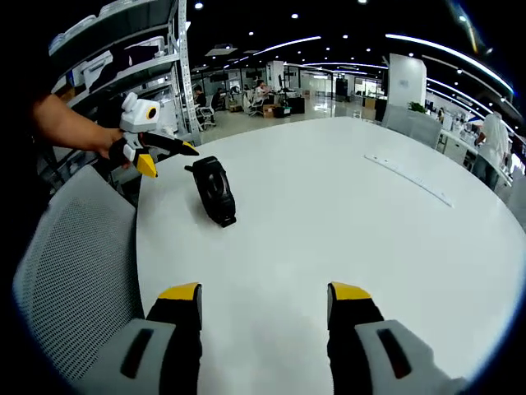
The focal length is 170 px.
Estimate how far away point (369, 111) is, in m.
4.07
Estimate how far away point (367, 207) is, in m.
0.27
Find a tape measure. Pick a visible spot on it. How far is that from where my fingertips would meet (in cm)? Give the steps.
Where the fingertips would meet: pixel (271, 282), depth ≈ 12.5 cm
Tape measure: pixel (214, 191), depth ≈ 24.6 cm
Forward = object depth - fingertip depth = 24.6 - 12.5 = 12.1 cm
Right of the fingertips ≈ -7.9 cm
Down from the fingertips ≈ -8.0 cm
Straight-line distance = √(forward² + right² + down²) = √(12.1² + (-7.9)² + (-8.0)²) = 16.5 cm
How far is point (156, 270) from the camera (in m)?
0.19
